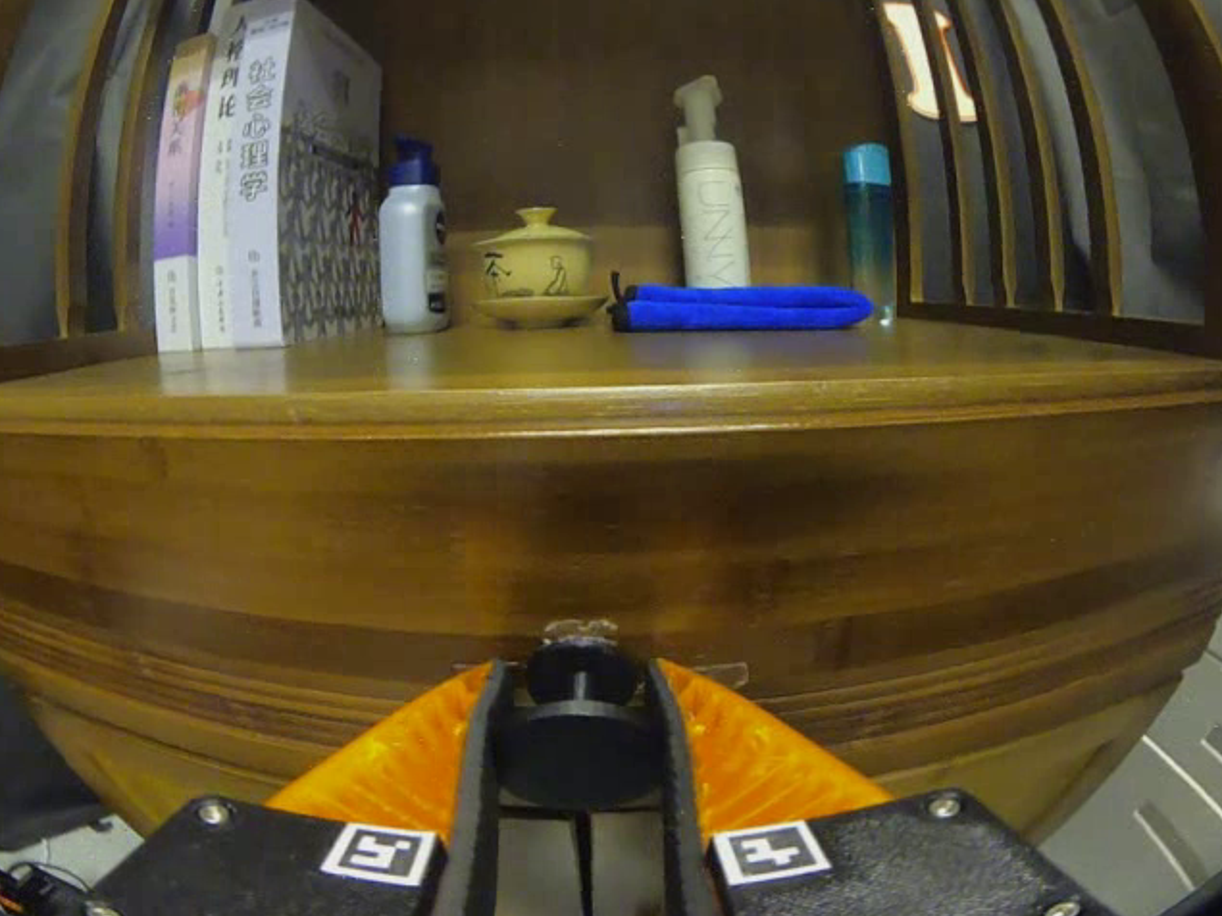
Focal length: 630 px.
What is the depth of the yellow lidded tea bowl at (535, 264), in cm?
37.7
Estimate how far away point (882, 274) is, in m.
0.386
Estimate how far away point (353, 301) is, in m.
0.414
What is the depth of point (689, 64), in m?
0.442
